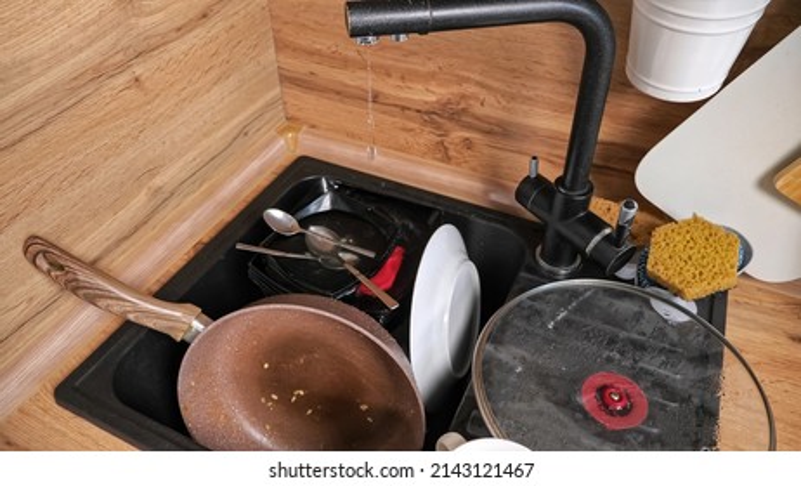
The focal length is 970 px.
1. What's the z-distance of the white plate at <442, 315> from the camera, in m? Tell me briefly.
The camera sees the white plate at <442, 315> at a depth of 0.933 meters.
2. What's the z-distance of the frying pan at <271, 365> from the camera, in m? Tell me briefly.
The camera sees the frying pan at <271, 365> at a depth of 0.920 meters.
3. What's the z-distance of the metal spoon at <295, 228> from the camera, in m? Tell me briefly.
The camera sees the metal spoon at <295, 228> at a depth of 1.037 meters.
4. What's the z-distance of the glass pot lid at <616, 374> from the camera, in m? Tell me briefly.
The camera sees the glass pot lid at <616, 374> at a depth of 0.856 meters.
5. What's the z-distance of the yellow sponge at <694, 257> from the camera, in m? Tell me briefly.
The camera sees the yellow sponge at <694, 257> at a depth of 0.880 meters.
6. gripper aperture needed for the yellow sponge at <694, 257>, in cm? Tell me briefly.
A gripper closing on the yellow sponge at <694, 257> needs an opening of about 7.9 centimeters.
